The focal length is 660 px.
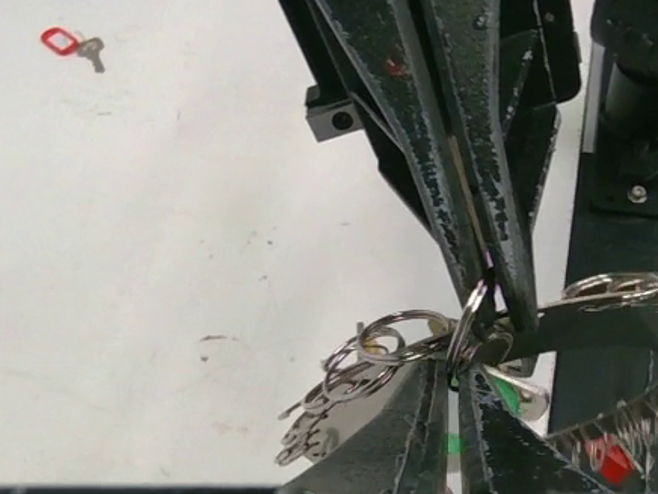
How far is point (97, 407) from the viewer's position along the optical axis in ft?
1.495

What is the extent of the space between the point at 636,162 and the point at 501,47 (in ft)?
1.171

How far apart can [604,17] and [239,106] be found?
0.310m

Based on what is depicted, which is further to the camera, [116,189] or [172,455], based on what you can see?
[116,189]

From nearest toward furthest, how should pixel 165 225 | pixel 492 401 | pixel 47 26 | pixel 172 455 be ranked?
1. pixel 492 401
2. pixel 172 455
3. pixel 165 225
4. pixel 47 26

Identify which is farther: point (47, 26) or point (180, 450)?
point (47, 26)

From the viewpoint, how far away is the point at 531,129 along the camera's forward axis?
0.549 ft

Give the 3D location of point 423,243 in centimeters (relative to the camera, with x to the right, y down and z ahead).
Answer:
(7.0, -0.2, 47.7)

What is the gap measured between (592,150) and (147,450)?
15.10 inches

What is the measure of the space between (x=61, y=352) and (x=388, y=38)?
41.7 cm

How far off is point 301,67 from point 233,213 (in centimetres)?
16.4

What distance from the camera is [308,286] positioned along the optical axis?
47.7 cm

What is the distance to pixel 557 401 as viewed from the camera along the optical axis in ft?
1.277

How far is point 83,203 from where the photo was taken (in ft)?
1.843

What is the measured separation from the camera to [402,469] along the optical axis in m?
0.083

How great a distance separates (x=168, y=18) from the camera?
68.0 centimetres

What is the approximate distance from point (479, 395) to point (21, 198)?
0.537 meters

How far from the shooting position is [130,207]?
1.805 feet

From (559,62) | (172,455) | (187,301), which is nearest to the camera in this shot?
(559,62)

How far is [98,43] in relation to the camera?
0.676 meters

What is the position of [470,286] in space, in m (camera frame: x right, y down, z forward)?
(0.028, 0.008, 0.129)

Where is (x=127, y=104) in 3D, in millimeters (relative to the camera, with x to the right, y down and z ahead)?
(-169, -121, 619)
